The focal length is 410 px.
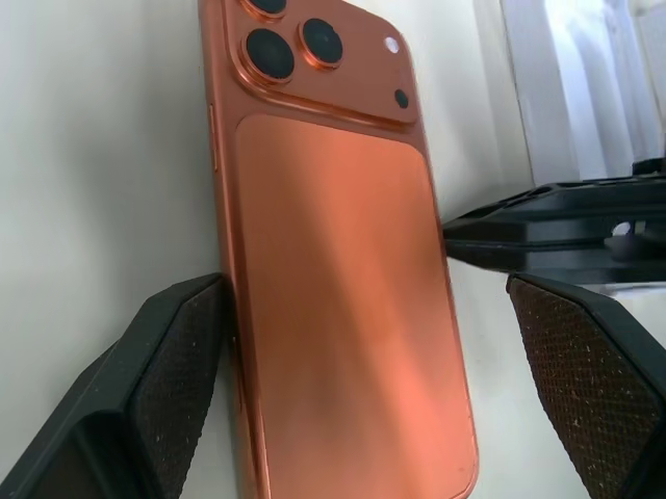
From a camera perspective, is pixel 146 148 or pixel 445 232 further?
pixel 445 232

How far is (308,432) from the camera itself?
89 mm

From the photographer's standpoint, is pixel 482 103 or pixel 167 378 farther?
pixel 482 103

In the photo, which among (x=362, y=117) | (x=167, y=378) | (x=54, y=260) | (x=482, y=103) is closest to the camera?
(x=167, y=378)

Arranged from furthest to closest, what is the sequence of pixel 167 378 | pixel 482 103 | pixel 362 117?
pixel 482 103 > pixel 362 117 > pixel 167 378

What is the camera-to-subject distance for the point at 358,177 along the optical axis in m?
0.11

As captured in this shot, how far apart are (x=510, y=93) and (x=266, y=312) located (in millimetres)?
179

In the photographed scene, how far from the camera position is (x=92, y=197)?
0.296 ft

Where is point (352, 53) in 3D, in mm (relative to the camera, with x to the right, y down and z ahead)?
(5, -57, 118)

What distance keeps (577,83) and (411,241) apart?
0.610ft

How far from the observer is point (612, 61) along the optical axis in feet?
0.88

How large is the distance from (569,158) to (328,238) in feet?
0.51

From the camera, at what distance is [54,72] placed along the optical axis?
0.09 meters

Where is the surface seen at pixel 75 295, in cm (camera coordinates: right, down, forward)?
(-5.5, 1.0, 8.6)

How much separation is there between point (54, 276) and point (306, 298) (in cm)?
5.3

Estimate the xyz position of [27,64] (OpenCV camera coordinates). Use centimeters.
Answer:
(-6.7, -4.1, 8.8)

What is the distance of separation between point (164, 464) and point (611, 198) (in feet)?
0.42

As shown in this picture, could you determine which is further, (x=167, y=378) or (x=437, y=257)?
(x=437, y=257)

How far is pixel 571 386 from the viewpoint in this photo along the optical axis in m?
0.07

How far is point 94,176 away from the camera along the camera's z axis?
91 millimetres

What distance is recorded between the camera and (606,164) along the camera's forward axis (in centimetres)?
23.1

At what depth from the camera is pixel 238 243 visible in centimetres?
8.7

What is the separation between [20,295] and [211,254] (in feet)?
0.13
